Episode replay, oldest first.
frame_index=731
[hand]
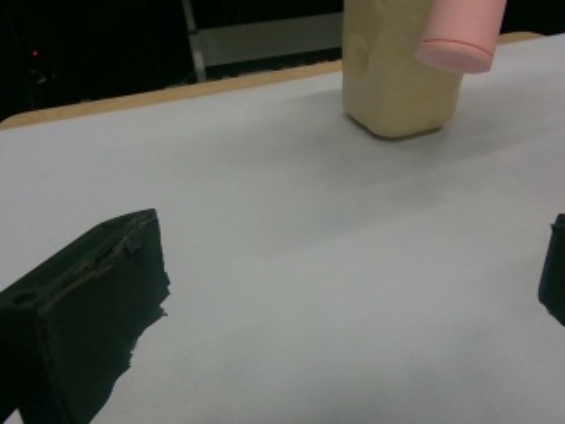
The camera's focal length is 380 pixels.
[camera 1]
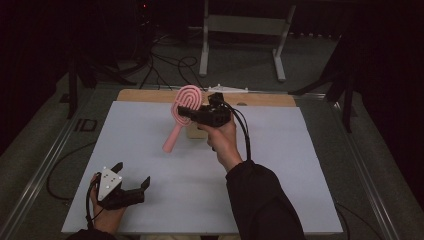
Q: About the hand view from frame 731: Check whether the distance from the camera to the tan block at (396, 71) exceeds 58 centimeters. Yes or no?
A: no
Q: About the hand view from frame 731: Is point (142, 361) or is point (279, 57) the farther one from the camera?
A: point (279, 57)
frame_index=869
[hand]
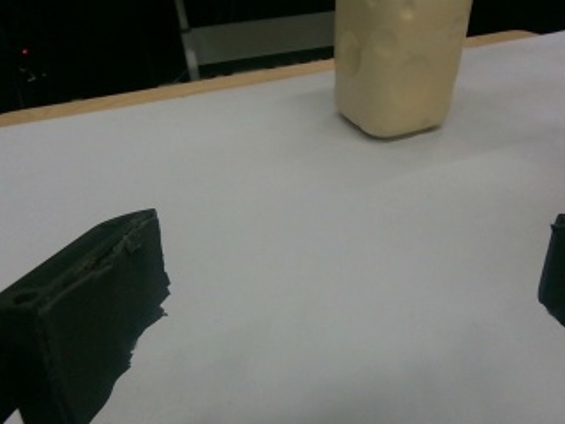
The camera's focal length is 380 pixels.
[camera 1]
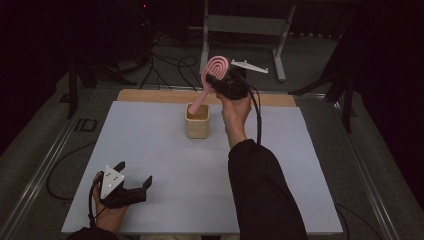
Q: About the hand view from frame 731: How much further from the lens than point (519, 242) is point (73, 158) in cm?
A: 11.7 centimeters
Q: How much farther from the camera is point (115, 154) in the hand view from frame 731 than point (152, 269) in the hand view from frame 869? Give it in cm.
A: 24.8 centimeters
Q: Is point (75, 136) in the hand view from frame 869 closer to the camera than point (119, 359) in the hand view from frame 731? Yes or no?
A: no
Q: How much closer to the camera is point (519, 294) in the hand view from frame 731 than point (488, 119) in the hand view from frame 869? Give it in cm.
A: 14.7 centimeters
